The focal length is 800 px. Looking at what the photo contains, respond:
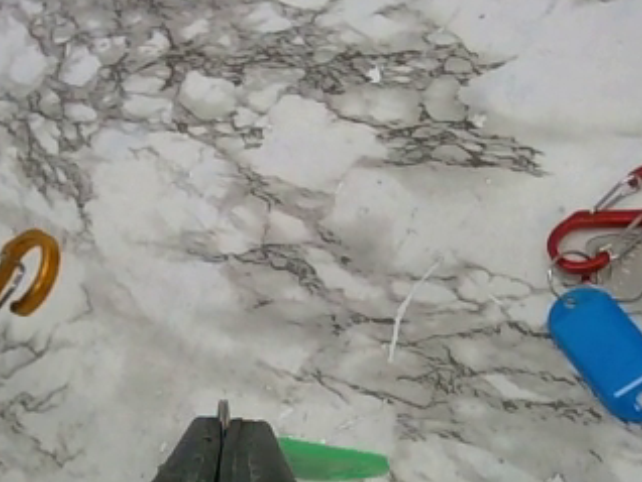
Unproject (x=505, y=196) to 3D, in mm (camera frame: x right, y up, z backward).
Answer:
(66, 15, -297)

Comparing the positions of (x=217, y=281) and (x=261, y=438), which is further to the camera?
(x=217, y=281)

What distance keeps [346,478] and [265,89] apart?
18.8 centimetres

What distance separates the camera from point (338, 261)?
0.308 m

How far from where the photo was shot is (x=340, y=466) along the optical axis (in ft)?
0.857

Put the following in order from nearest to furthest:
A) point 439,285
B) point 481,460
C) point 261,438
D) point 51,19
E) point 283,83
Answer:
point 261,438 → point 481,460 → point 439,285 → point 283,83 → point 51,19

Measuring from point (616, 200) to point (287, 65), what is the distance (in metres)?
0.164

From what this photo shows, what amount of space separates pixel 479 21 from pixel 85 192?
19.4 cm

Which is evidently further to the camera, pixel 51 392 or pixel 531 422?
pixel 51 392

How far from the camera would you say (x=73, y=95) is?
0.423 m

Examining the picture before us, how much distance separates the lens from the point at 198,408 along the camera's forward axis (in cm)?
29.5

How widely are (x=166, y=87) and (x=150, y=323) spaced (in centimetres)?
13.2

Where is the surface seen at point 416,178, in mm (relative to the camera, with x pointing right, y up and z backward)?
(36, 23, -315)

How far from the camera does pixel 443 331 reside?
277mm

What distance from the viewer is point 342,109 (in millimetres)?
348

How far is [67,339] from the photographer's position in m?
0.337

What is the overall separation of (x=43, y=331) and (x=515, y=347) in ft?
0.671

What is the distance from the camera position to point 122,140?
391mm

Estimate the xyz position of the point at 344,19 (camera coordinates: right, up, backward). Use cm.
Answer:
(1.0, 10.0, -37.6)

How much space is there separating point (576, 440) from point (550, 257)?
6.4 cm

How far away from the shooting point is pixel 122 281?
0.343m

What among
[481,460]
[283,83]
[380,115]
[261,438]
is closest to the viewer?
[261,438]

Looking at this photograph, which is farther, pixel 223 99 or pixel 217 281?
pixel 223 99
